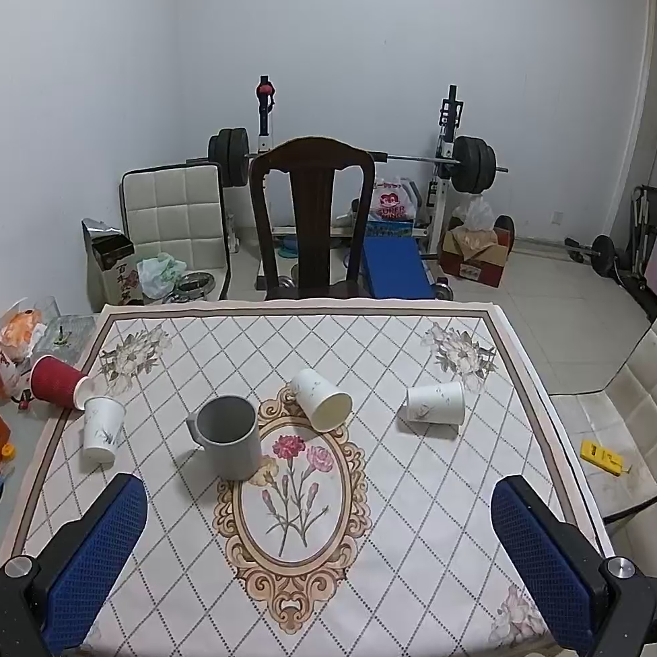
Question: Picture-wise, is the red paper cup seen at column 57, row 383 up or down from the diamond-pattern cloth seen at column 416, row 604?
[A] down
[B] up
Answer: [B]

Question: Which horizontal direction in the frame leads the red paper cup seen at column 57, row 383 to the diamond-pattern cloth seen at column 416, row 604?
[A] left
[B] right
Answer: [B]

Question: What horizontal direction, left or right, takes the diamond-pattern cloth seen at column 416, row 604 to the grey mug in this picture?
[A] left
[B] right
Answer: [A]

Question: In camera terms, the target is the white paper cup seen at column 322, row 401: what left/right, up/down and forward/back move should the red paper cup seen at column 57, row 383 make to get there?
[A] right 0.458 m, down 0.020 m, back 0.018 m
[B] left 0.458 m, down 0.020 m, back 0.018 m
Answer: [A]

Question: In the image, should the diamond-pattern cloth seen at column 416, row 604 move up or down to reach the grey mug?
[A] up
[B] down
Answer: [A]

Question: If the gripper fingers can only open to 0.1 m, is the grey mug narrow enough to fit between them?
[A] Yes
[B] No
Answer: [A]

